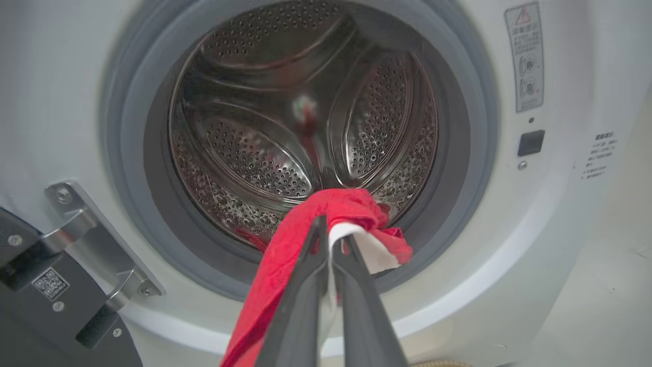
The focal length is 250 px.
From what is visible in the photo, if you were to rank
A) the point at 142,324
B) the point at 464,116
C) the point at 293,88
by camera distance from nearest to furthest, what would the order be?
the point at 464,116 < the point at 142,324 < the point at 293,88

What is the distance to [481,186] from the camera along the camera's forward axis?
0.822 feet

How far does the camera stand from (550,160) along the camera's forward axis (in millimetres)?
228

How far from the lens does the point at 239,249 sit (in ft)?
1.027

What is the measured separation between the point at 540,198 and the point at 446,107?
0.141 m

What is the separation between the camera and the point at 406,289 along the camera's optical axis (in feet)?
1.066

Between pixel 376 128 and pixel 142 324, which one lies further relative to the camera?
pixel 376 128

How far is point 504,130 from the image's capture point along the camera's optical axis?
22.1 cm

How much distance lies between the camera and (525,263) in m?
0.307

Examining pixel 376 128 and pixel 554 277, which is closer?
pixel 554 277

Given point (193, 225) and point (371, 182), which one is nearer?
point (193, 225)

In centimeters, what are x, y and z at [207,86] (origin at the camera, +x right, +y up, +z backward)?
(-23.4, 21.3, -47.6)

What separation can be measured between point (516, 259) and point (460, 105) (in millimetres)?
221

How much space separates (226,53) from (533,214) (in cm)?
52.0

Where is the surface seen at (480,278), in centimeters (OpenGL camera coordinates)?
(20.2, -10.8, -32.2)

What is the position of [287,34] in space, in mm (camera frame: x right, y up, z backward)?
(-69, 281, -424)

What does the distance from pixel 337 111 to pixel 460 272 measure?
0.383m

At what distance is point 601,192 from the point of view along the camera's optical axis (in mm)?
250

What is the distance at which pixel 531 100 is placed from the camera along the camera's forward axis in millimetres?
206

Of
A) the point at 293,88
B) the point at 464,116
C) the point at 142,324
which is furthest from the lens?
the point at 293,88

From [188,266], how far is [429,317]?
328 millimetres

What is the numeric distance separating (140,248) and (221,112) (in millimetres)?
343

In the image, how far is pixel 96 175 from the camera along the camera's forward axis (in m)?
0.206
